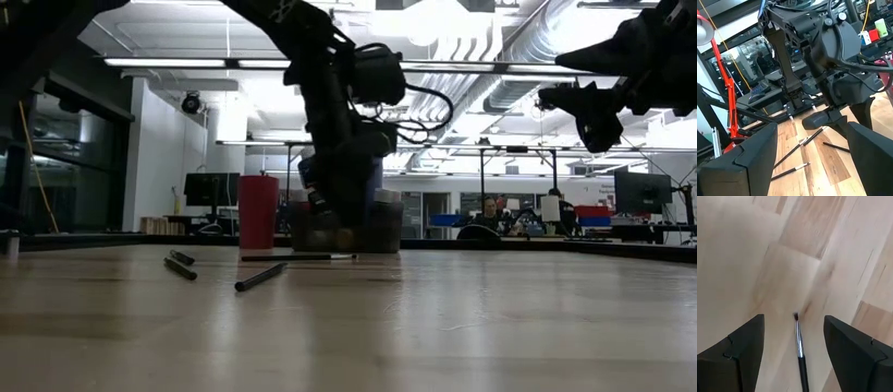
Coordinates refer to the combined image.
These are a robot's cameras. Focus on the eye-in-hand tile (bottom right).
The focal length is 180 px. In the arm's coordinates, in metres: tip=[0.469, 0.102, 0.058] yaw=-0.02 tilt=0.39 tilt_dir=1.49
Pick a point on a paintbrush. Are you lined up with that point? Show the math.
Paintbrush: pixel (799, 354)
Going straight down, the gripper lands at: (789, 320)
Gap right in the picture ≈ 0.008 m
Gap up in the picture ≈ -0.030 m
Picture right, in the arm's axes = (cos(yaw), sin(yaw)) = (cos(-0.02), sin(-0.02)) = (1.000, -0.020)
Picture up, in the arm's axes = (-sin(yaw), cos(yaw)) = (0.020, 1.000)
Move = gap right × picture right + gap up × picture up = 0.008 × (1.000, -0.020) + (-0.030) × (0.020, 1.000) = (0.007, -0.030) m
New position = tip + move = (0.469, 0.102) + (0.007, -0.030) = (0.476, 0.072) m
Distance to move = √(0.007² + (-0.030)²) = 0.031 m
Lined up (within 0.02 m)? 0.031 ≥ 0.02, so no
